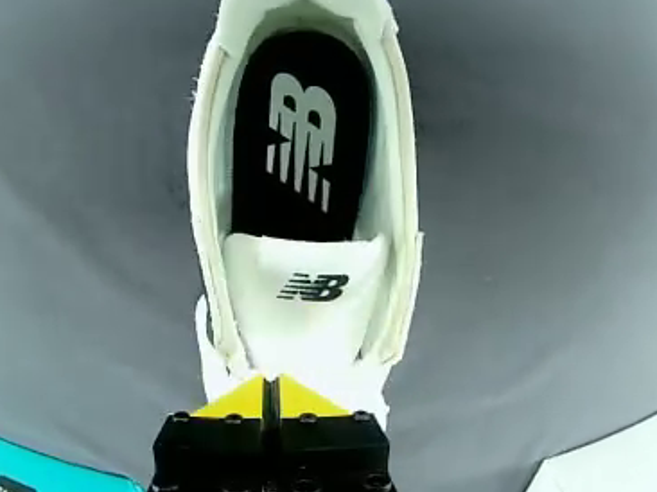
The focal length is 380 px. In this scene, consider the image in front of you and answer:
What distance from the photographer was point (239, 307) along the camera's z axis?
0.131 m

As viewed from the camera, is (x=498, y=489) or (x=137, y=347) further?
(x=498, y=489)

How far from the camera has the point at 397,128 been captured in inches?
4.82

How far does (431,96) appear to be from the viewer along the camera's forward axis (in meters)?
0.196

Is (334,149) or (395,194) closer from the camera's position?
(395,194)

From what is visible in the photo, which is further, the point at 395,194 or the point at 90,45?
the point at 90,45

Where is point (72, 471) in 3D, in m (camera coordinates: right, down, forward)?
(-0.240, 0.229, 0.261)

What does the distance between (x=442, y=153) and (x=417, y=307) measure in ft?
0.310

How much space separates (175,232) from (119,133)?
69 mm

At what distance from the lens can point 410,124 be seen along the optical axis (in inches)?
4.82

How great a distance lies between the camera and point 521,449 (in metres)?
0.286

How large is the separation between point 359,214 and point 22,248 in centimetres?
23.3

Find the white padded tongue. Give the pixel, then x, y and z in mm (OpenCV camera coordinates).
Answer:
[313,293], at (-5, 16, 130)

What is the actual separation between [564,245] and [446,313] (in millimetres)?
99

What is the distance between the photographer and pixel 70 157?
191 millimetres

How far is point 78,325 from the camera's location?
0.224m

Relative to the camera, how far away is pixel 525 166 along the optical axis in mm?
210

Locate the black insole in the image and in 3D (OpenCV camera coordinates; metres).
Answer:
[306,133], at (-0.009, -0.048, 0.159)

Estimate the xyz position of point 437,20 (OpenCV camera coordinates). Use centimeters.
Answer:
(6.6, -12.6, 18.3)
